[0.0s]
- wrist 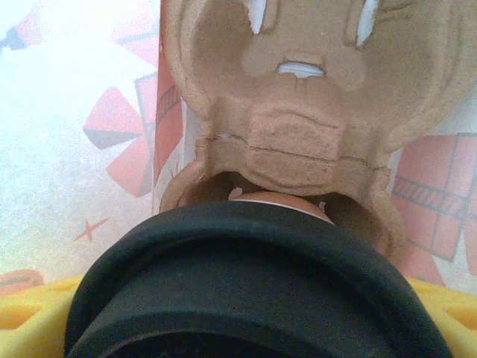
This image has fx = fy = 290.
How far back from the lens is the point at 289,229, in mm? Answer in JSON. {"value_mm": 61}
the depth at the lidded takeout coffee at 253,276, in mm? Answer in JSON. {"value_mm": 56}
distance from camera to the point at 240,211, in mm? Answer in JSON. {"value_mm": 65}
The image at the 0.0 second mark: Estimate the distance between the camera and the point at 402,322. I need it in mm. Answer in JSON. {"value_mm": 60}
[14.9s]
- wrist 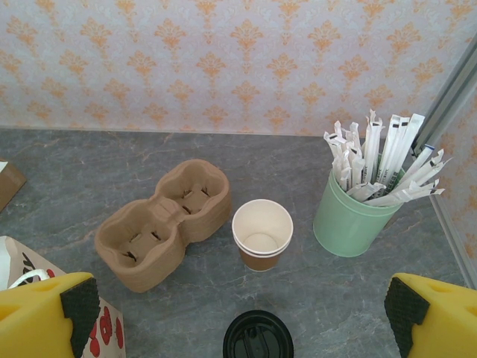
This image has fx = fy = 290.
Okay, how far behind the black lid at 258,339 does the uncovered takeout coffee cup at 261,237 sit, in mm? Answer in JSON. {"value_mm": 115}
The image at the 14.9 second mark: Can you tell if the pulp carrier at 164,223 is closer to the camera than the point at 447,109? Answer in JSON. {"value": true}
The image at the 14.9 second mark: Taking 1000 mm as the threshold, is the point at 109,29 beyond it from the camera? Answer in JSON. {"value": false}
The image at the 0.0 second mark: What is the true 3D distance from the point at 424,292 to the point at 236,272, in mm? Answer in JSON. {"value_mm": 54}
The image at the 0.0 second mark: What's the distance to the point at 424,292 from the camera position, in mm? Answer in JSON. {"value_mm": 75}
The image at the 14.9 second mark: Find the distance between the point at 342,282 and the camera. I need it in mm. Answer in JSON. {"value_mm": 473}
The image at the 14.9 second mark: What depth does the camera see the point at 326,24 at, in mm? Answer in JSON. {"value_mm": 515}
